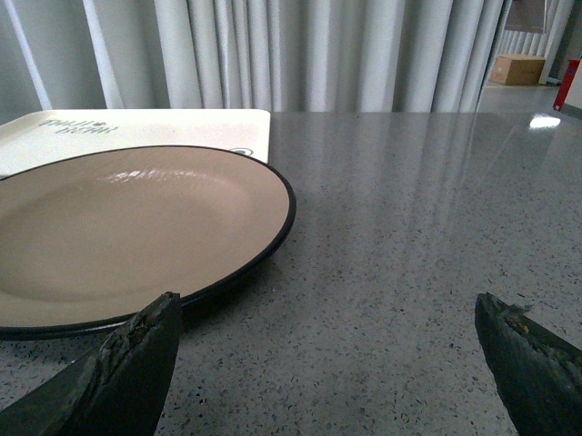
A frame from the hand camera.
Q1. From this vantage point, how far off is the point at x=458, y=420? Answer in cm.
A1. 16.3 cm.

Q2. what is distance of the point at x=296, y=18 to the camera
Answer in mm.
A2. 595 mm.

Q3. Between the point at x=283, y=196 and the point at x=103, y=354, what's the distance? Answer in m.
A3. 0.188 m.

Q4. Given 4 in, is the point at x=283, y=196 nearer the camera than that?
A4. No.

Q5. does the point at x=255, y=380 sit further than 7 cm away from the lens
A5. Yes.

